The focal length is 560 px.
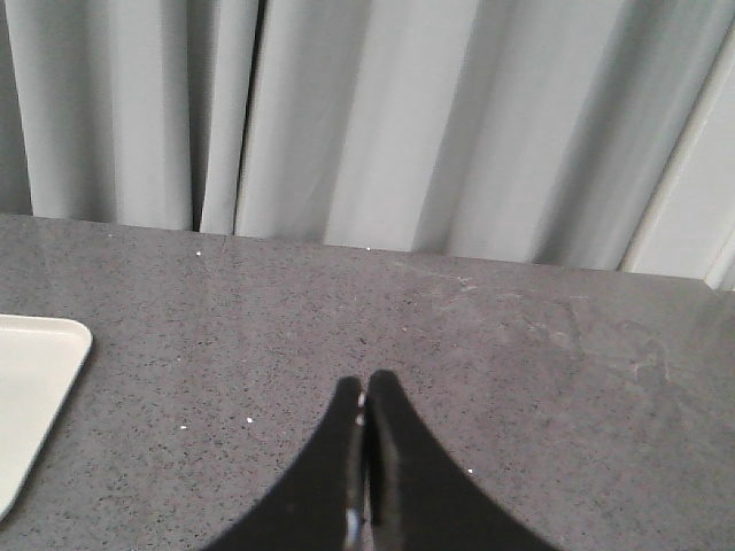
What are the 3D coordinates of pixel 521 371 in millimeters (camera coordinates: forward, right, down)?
(589, 164, 113)

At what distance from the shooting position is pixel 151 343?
54.0 cm

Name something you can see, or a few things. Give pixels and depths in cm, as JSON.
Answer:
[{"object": "plate", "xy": [35, 385], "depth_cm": 47.4}]

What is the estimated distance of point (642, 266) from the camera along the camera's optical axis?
79.9 centimetres

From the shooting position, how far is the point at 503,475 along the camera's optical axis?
473mm

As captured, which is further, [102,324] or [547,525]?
[102,324]

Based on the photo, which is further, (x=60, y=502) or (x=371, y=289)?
(x=371, y=289)

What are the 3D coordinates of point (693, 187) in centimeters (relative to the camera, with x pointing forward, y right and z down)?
(73.3, 42.3, -9.6)

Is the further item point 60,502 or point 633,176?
point 633,176

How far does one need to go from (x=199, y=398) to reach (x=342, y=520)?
45.8 cm

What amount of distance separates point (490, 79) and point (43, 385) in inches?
22.08

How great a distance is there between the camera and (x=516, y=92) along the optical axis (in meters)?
0.683

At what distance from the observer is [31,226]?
2.201 ft

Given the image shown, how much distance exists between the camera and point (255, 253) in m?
0.697

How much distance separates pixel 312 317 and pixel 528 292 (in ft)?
0.943

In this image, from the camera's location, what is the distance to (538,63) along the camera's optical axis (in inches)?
26.03

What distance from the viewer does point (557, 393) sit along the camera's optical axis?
567 mm

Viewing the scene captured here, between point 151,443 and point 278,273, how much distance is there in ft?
0.869
